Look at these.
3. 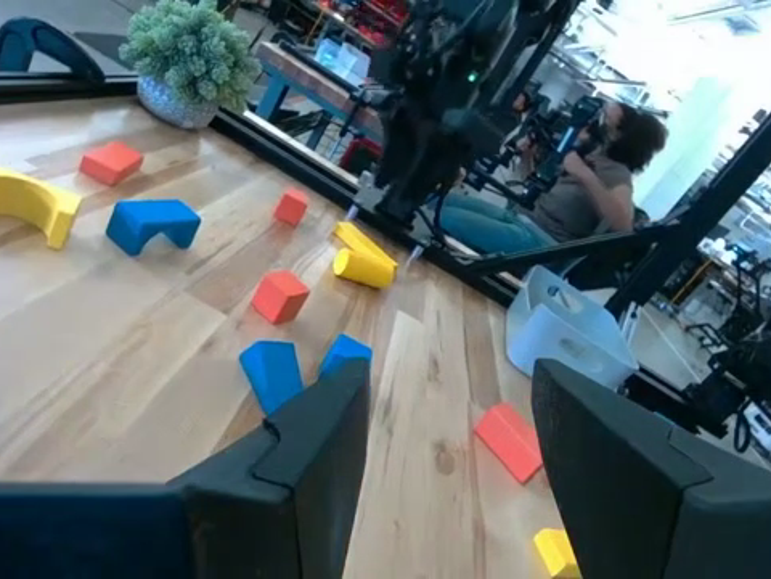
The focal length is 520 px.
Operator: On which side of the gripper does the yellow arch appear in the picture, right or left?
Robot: left
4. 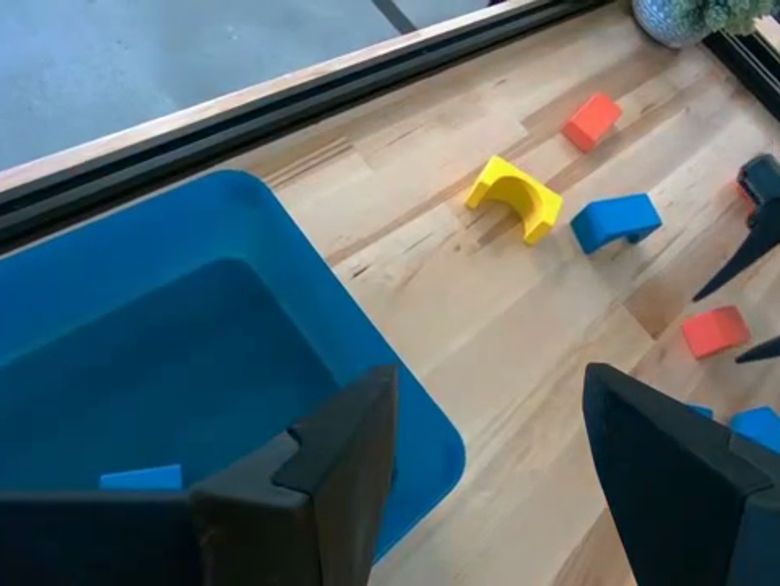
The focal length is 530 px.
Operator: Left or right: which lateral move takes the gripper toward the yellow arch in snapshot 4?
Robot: right
